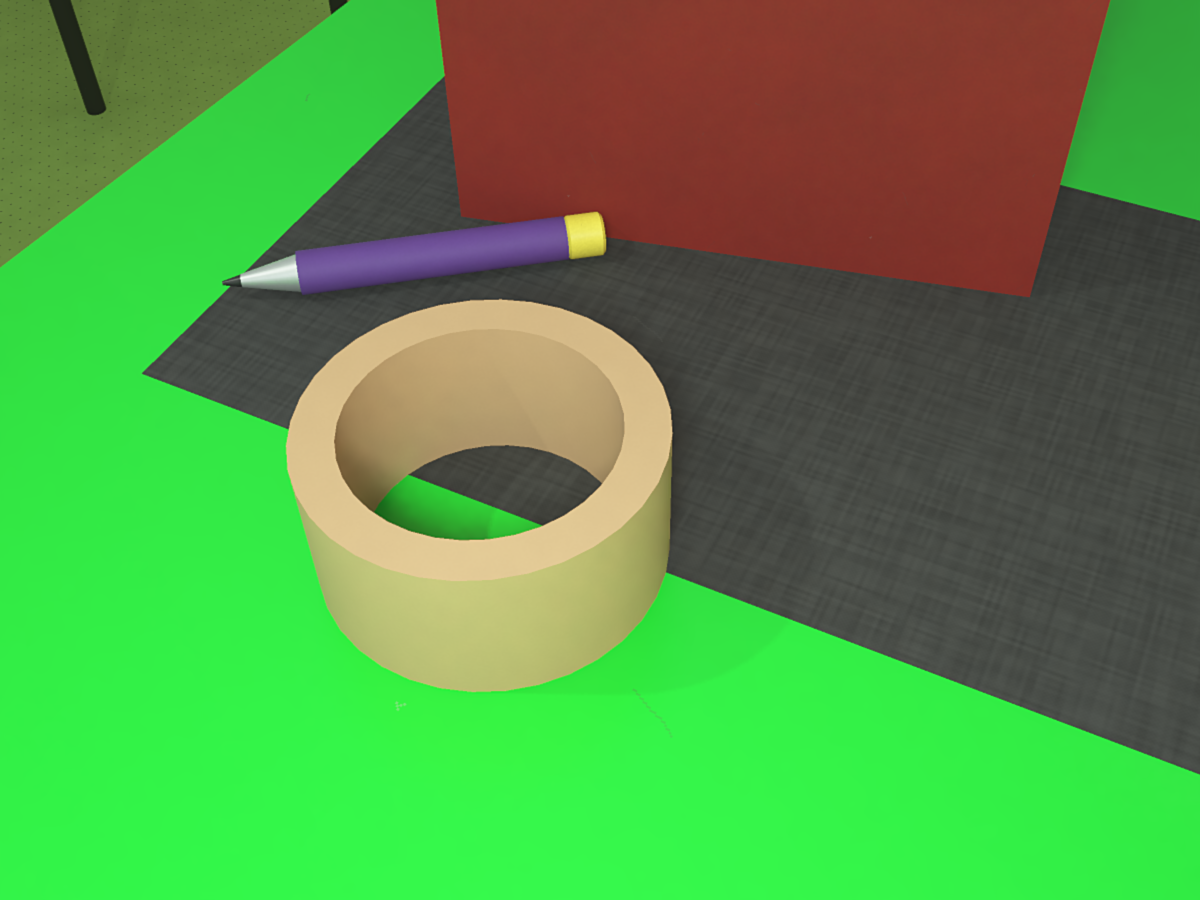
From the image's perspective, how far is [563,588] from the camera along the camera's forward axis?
34.1 centimetres

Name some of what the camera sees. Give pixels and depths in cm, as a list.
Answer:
- marker (431,255): 46.8 cm

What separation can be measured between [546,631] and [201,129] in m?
0.29

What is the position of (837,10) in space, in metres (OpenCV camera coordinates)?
(0.070, -0.129, 0.408)

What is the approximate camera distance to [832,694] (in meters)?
0.36

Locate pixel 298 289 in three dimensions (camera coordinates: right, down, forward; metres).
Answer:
(-0.102, -0.054, 0.469)

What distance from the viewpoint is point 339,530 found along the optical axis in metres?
0.34

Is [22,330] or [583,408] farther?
[22,330]

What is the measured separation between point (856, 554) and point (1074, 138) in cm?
22.5

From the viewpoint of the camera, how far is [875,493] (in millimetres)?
409

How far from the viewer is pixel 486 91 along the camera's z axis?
460 mm

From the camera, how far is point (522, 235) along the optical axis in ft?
1.55

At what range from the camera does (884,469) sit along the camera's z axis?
0.41 metres

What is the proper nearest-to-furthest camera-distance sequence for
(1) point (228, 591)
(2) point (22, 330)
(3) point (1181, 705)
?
1. (3) point (1181, 705)
2. (1) point (228, 591)
3. (2) point (22, 330)

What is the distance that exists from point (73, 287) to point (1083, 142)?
372 millimetres

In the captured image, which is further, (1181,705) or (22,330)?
(22,330)

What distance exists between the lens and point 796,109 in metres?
0.44

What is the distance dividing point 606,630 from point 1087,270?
22.5cm
